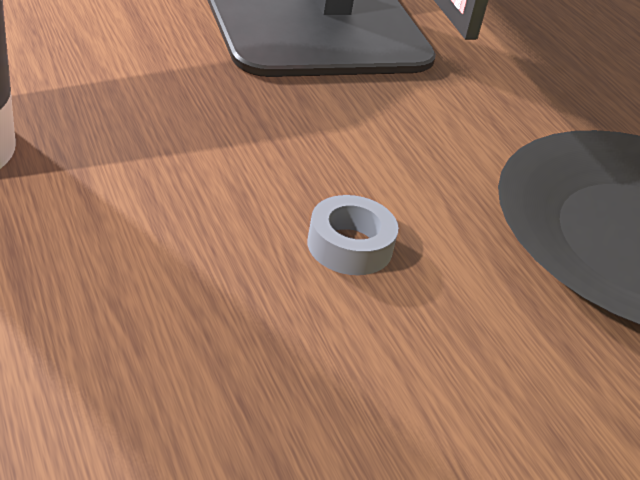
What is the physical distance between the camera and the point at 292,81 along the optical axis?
0.696m

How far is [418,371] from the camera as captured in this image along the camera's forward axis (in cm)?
48.4

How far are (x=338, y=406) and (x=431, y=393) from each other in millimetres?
51

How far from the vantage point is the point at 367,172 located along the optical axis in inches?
24.32

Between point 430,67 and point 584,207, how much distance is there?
0.193m

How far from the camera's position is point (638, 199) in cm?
63.1

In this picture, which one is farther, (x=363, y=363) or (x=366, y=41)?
(x=366, y=41)

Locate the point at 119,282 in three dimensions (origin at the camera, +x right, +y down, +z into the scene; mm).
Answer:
(-111, 24, 504)

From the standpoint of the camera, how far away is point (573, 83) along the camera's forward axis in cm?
75.7

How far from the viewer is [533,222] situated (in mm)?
580

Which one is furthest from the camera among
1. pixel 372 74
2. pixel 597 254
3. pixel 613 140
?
pixel 372 74

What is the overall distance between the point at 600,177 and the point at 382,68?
0.190m

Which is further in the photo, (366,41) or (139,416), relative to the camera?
(366,41)

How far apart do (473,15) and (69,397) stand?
293mm

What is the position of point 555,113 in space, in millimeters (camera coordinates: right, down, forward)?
(185, -99, 715)

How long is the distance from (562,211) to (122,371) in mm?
314

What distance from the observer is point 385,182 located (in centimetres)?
61.2

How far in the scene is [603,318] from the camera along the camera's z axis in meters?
0.537

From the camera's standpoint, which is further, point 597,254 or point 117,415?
point 597,254

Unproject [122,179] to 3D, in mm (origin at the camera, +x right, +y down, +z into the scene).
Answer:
(-125, -38, 575)

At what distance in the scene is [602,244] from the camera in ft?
1.922

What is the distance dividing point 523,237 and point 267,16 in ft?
1.034

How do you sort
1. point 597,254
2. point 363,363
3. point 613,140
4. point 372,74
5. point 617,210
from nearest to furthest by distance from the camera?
point 363,363 < point 597,254 < point 617,210 < point 613,140 < point 372,74
